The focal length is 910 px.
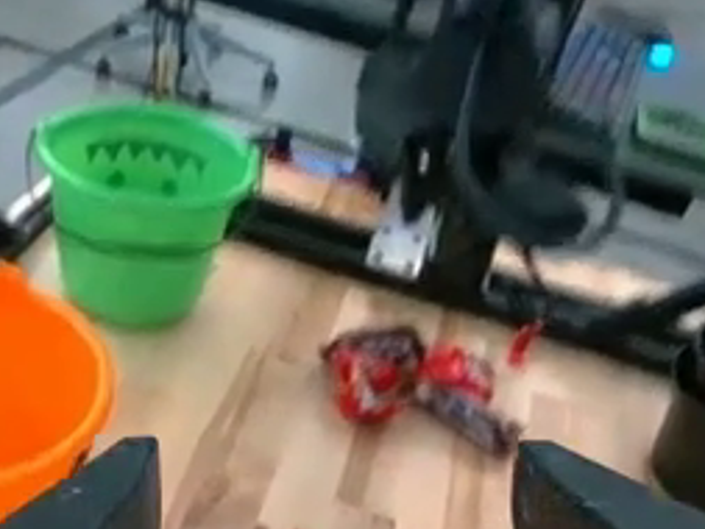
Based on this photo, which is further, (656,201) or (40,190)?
(656,201)

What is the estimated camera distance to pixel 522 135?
0.57 m

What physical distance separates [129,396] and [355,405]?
0.17 metres

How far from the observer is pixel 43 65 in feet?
10.51

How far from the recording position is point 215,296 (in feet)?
2.55

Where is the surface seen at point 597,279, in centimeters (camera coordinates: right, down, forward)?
(24.6, 1.7, 95.1)

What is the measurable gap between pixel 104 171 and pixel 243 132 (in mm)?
2351

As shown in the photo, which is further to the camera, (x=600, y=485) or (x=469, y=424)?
(x=469, y=424)

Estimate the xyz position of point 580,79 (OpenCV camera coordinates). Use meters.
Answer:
(0.291, -0.238, 1.222)

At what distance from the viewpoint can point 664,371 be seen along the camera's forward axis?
0.84 meters

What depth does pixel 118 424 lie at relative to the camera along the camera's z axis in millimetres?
619

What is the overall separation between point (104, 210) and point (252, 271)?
22.5 cm

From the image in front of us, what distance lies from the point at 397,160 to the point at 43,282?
34.2 centimetres

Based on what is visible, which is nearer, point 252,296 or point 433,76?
point 433,76

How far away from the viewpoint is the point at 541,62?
0.50 meters

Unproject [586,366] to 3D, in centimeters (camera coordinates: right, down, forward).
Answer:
(20.8, 9.3, 83.5)

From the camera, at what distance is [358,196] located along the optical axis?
3.272 feet

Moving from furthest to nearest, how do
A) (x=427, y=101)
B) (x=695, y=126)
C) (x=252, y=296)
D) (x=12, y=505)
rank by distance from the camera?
(x=695, y=126) → (x=252, y=296) → (x=427, y=101) → (x=12, y=505)

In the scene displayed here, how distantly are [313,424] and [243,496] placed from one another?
9.8 cm

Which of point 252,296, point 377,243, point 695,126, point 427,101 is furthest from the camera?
point 695,126

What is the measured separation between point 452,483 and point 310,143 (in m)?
1.58

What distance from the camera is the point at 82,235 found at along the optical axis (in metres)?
0.65

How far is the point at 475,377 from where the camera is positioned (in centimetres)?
73.8
